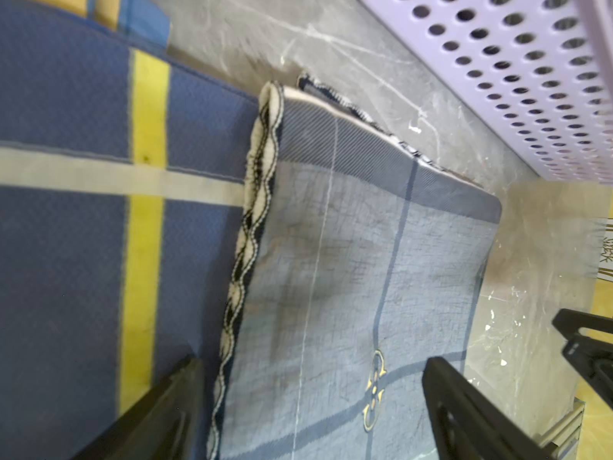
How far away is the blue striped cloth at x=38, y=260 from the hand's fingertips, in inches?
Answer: 3.5 inches
